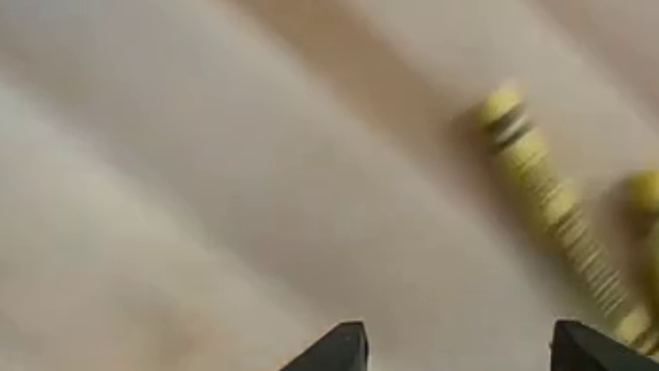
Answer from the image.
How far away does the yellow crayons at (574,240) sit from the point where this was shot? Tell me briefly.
Maybe 14.6 centimetres.
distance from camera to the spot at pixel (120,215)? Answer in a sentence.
The camera is 15.0 centimetres from the spot at pixel (120,215).
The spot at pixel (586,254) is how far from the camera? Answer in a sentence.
It's roughly 14.6 centimetres from the lens.
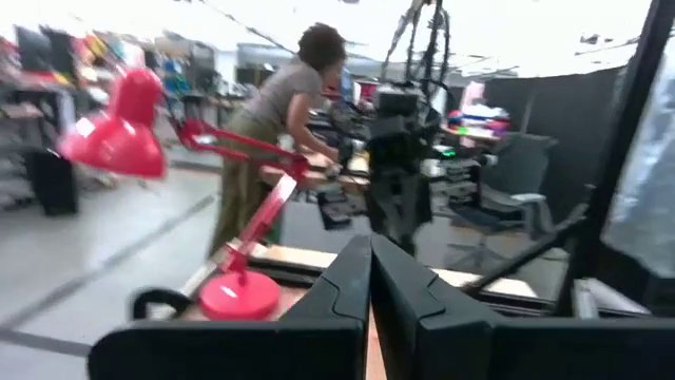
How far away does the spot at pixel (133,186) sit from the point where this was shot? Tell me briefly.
Maybe 398.6 centimetres.
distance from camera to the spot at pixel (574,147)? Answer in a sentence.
The camera is 292.0 centimetres from the spot at pixel (574,147).
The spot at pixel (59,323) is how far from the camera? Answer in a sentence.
It's roughly 175.8 centimetres from the lens.
